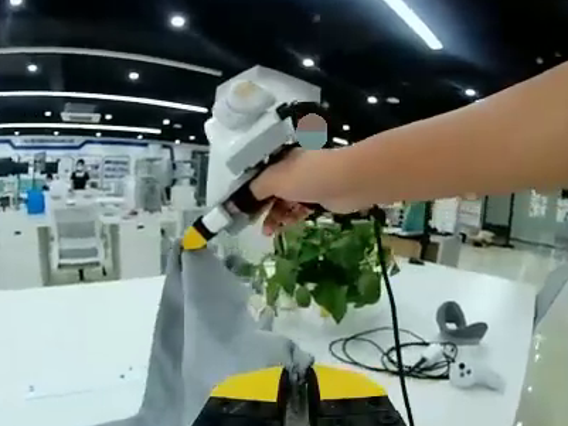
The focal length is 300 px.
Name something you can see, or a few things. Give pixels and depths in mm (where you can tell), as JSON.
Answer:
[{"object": "white controller", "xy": [476, 375], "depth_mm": 451}, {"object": "potted green plant", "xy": [323, 272], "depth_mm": 725}, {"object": "grey towel", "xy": [196, 333]}, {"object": "white table", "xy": [23, 361]}]

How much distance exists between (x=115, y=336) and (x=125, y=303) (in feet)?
0.70

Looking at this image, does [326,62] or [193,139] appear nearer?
[326,62]

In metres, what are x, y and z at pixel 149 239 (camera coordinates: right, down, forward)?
(-1.259, 0.233, 2.602)

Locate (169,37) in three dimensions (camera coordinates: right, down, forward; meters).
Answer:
(-1.417, -2.115, 2.985)

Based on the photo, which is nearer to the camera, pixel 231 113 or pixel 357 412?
pixel 357 412

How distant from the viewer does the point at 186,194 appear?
3396mm

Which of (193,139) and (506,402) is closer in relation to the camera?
(506,402)

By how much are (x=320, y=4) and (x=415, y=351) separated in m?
3.05

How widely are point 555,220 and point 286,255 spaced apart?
6.78m

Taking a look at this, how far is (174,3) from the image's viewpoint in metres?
2.39

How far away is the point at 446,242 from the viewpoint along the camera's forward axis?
2.86 meters

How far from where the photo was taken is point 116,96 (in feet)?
14.80

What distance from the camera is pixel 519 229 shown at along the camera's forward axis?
16.634ft

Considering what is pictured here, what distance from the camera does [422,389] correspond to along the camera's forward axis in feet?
1.58

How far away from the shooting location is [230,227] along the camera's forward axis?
0.32 m

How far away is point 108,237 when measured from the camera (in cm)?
248.6

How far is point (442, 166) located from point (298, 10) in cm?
318.3
